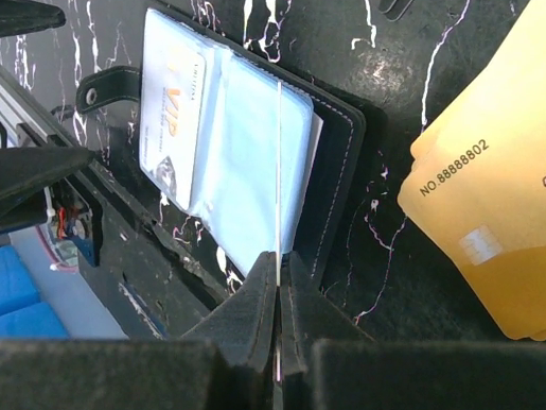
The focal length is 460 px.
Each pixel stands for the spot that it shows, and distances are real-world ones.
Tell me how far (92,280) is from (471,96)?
420 millimetres

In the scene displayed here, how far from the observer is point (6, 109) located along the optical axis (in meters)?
0.551

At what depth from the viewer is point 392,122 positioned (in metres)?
0.156

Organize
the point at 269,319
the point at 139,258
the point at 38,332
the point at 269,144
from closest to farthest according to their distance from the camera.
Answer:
the point at 269,319 < the point at 269,144 < the point at 139,258 < the point at 38,332

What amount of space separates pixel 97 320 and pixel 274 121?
39.1cm

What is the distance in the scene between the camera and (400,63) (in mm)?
147

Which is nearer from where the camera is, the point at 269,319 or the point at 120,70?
the point at 269,319

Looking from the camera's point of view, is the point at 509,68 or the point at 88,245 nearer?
the point at 509,68

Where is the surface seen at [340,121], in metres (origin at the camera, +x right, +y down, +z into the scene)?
(0.024, -0.029, 0.162)

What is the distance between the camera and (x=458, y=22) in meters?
0.130

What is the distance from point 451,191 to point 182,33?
0.150 metres

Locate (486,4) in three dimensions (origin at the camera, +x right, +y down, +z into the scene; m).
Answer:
(0.059, -0.055, 0.123)

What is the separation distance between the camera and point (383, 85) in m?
0.155

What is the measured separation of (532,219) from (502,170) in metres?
0.014

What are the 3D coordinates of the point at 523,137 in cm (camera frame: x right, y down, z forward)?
(6.1, -1.6, 10.9)

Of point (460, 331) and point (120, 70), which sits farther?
point (120, 70)

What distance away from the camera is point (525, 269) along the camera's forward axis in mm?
117

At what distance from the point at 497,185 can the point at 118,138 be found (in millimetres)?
273

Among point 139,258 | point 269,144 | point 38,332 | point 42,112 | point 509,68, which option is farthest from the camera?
point 38,332

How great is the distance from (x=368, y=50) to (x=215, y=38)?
0.086 metres

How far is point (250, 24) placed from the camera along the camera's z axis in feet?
0.644

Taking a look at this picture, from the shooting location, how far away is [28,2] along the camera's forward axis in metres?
0.225

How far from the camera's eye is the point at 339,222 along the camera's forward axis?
0.607 feet
